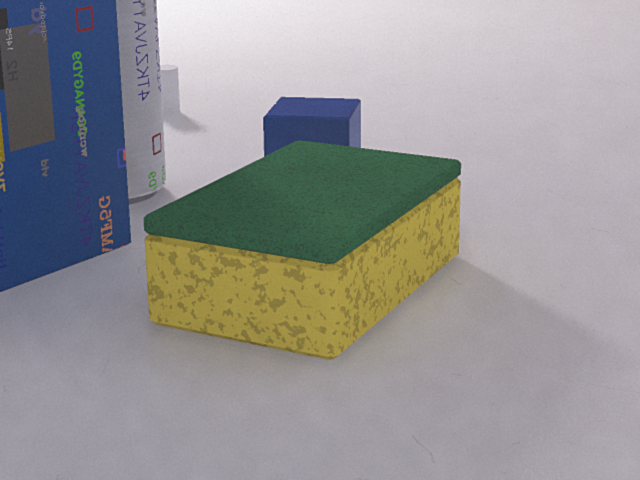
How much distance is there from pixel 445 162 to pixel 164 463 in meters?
0.182

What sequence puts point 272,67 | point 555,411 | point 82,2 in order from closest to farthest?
point 555,411 < point 82,2 < point 272,67

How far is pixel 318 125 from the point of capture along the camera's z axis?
54.0 cm

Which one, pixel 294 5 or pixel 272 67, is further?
pixel 294 5

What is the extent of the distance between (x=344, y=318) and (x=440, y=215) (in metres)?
0.080

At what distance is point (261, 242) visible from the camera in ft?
1.278

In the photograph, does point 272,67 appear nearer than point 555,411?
No

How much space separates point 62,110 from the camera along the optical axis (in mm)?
457

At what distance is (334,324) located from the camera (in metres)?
0.388

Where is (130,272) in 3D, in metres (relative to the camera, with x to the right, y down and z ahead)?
(-0.071, 0.012, 0.469)

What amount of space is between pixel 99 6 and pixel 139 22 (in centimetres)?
6.4

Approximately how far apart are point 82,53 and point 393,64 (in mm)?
404

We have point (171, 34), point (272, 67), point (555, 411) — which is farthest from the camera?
point (171, 34)

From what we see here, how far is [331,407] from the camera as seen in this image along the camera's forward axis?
1.190 feet

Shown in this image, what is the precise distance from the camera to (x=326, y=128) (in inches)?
21.24

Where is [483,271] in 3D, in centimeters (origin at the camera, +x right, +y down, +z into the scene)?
(6.1, 1.2, 46.6)

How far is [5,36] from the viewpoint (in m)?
0.430

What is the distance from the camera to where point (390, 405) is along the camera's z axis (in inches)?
14.31

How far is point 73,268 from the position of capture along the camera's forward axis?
47.4 cm

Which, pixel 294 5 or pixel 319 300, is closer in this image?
pixel 319 300

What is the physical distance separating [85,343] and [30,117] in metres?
0.090

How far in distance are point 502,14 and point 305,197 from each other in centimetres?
64.4

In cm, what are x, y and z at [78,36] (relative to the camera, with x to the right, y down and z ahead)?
(-8.8, -7.4, 45.6)
